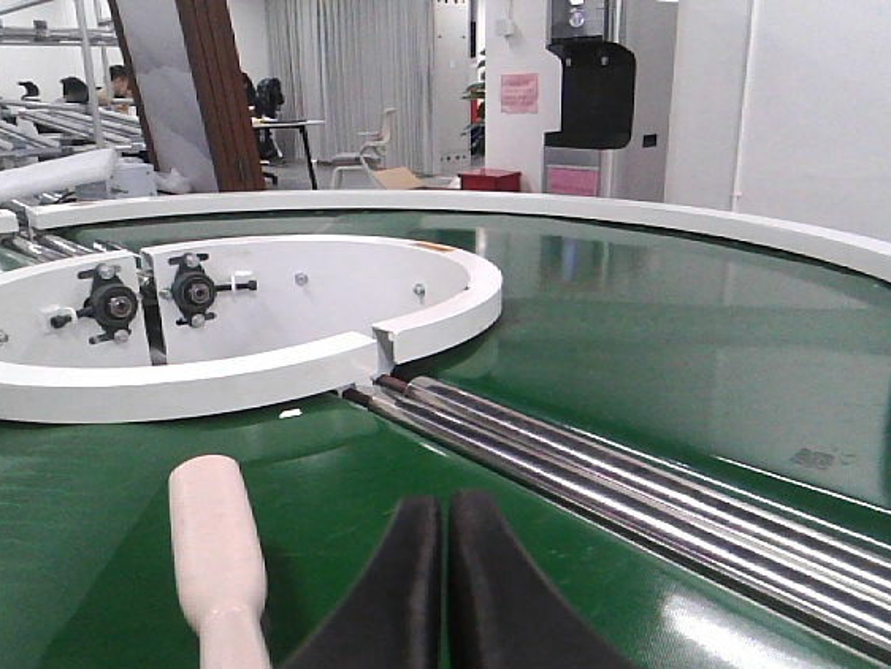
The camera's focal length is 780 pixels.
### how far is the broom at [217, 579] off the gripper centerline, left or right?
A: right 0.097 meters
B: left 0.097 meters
B

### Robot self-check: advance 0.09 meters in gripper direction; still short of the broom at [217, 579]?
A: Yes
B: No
A

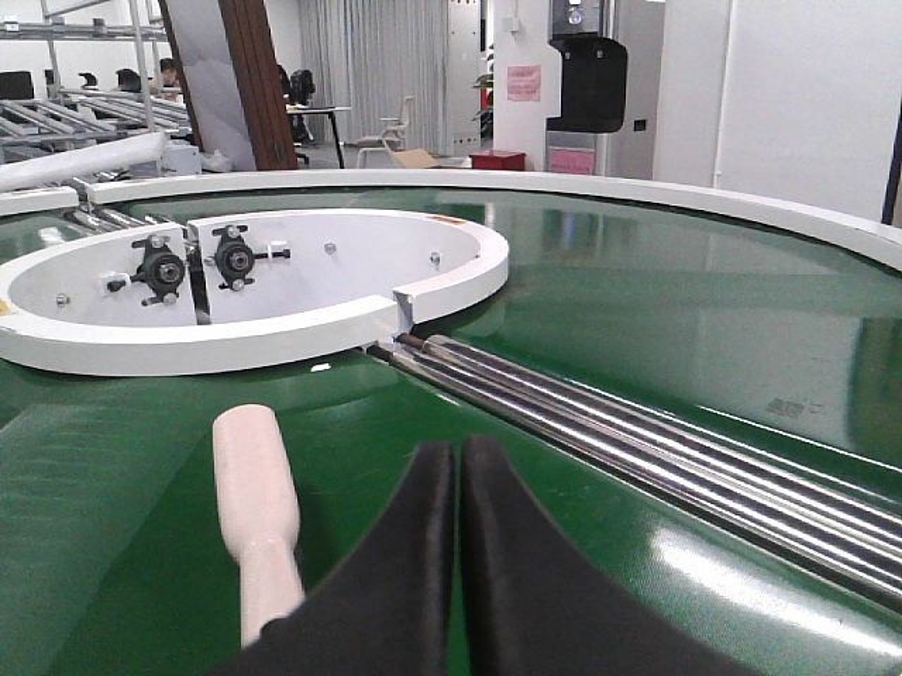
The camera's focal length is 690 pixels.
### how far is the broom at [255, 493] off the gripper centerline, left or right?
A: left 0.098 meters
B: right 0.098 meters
A

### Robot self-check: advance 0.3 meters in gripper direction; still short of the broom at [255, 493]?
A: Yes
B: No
B

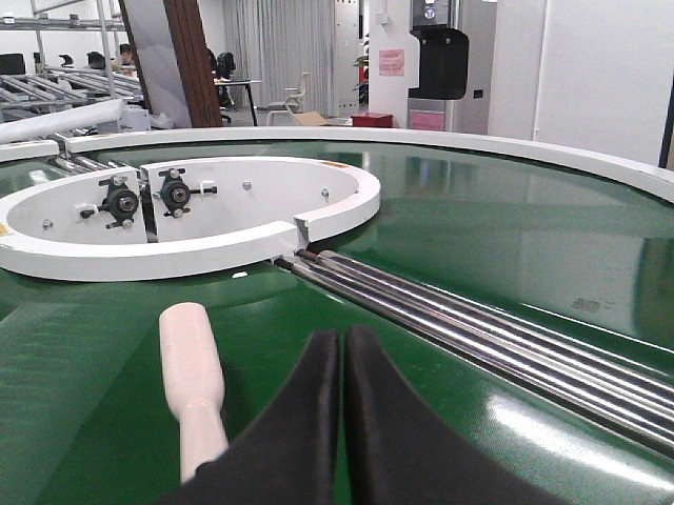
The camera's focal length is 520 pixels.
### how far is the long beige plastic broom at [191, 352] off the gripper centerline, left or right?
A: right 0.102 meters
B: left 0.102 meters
B

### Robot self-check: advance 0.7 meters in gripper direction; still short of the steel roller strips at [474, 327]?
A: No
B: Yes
A

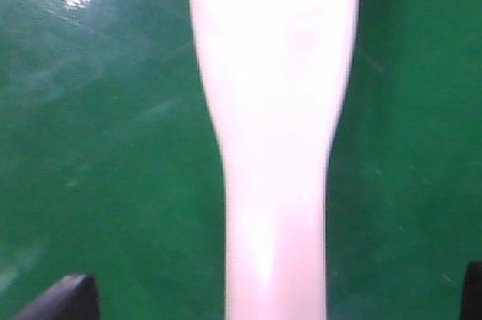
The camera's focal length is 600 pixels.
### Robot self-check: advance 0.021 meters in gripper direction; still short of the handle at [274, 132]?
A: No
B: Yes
B

